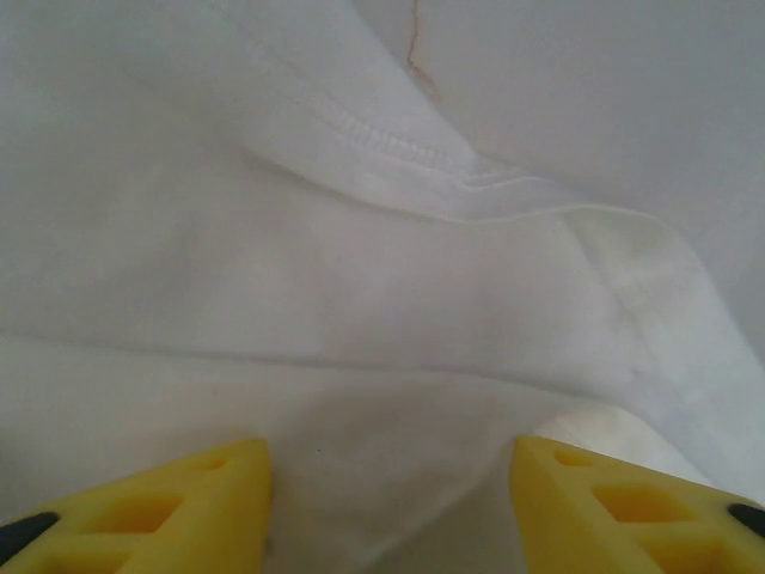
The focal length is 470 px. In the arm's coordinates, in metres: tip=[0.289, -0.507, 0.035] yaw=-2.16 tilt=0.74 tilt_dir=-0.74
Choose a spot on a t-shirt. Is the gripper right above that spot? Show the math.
T-shirt: pixel (383, 264)
Going straight down, the gripper lands at: (385, 458)
Gap right in the picture: about -0.001 m
Gap up in the picture: about 0.044 m
Picture right, in the arm's axes = (cos(yaw), sin(yaw)) = (cos(-2.16), sin(-2.16)) = (-0.556, -0.831)
Picture up, in the arm's axes = (-sin(yaw), cos(yaw)) = (0.831, -0.556)
Move = gap right * picture right + gap up * picture up = -0.001 * (-0.556, -0.831) + 0.044 * (0.831, -0.556) = (0.037, -0.024) m
Target = tip + move = (0.289, -0.507) + (0.037, -0.024) = (0.326, -0.531) m
Length of the move = sqrt(0.037^2 + (-0.024)^2) = 0.044 m
Lined up (within 0.02 m)? 0.044 >= 0.02, so no
